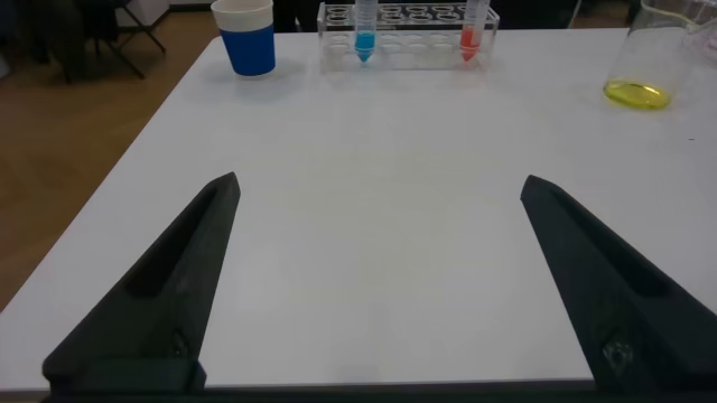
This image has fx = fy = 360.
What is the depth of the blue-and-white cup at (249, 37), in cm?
45.6
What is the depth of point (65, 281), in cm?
26.9
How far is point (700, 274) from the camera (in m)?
0.27
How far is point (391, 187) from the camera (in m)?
0.34
